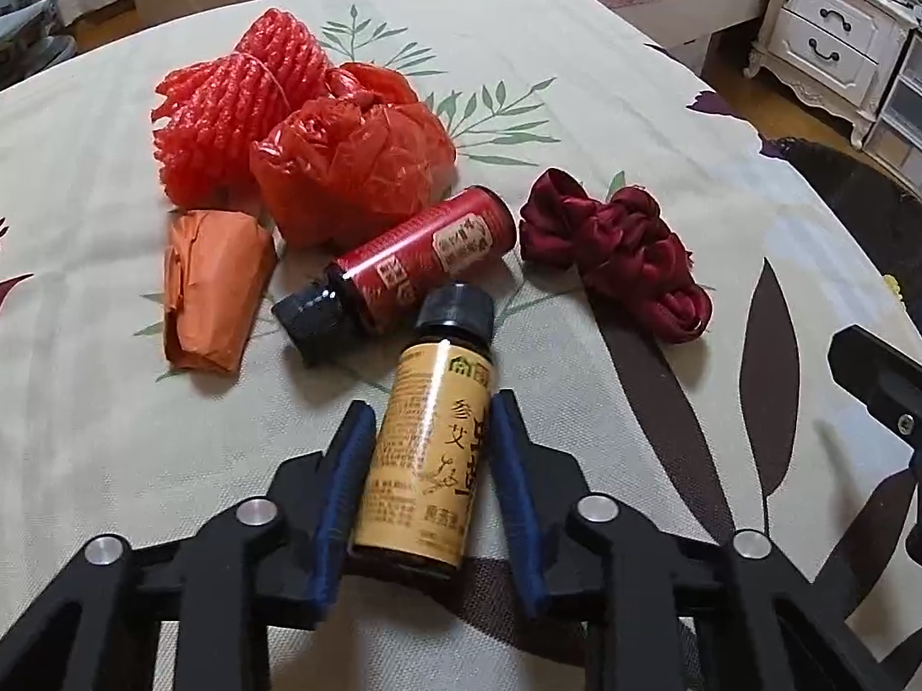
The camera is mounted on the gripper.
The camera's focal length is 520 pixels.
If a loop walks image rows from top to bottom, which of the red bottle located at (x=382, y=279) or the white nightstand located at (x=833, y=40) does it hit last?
the red bottle
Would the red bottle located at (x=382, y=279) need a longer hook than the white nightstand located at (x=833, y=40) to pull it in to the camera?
no
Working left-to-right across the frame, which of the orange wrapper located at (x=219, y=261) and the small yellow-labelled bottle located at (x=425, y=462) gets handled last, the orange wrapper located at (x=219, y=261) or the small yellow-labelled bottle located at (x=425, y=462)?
the small yellow-labelled bottle
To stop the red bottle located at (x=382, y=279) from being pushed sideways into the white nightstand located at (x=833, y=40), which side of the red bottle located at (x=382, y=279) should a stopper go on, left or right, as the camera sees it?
right
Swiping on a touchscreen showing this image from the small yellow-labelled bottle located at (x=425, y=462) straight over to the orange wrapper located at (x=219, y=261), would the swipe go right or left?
left
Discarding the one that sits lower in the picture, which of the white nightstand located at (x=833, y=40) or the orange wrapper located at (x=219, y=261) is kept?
the white nightstand
